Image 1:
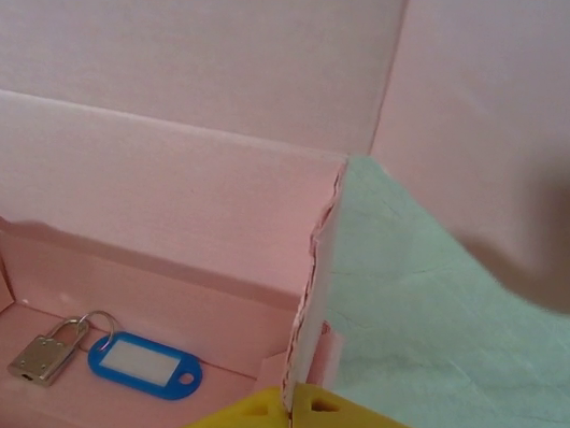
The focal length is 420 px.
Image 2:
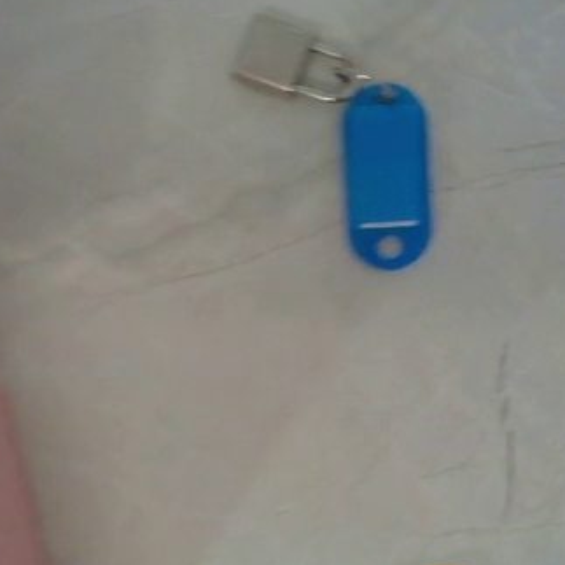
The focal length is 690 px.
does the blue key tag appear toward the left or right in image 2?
right

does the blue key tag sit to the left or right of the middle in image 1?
left

